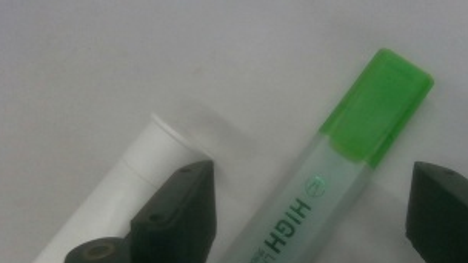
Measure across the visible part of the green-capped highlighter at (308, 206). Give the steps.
Physical size ≈ 2.4 cm
Edge pixels: (279, 185), (335, 225)
Size in the image = √((335 - 279)² + (225 - 185)²) = 69 px
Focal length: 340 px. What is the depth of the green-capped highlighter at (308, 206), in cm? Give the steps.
Depth = focal length × physical size / size in the image = 340 × 2.4 / 69 = 11.8 cm
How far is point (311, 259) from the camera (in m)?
0.114
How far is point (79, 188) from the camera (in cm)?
13.3
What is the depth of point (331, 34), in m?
0.137
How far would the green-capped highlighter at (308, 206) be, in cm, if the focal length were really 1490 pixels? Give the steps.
Depth = focal length × physical size / size in the image = 1490 × 2.4 / 69 = 51.8 cm
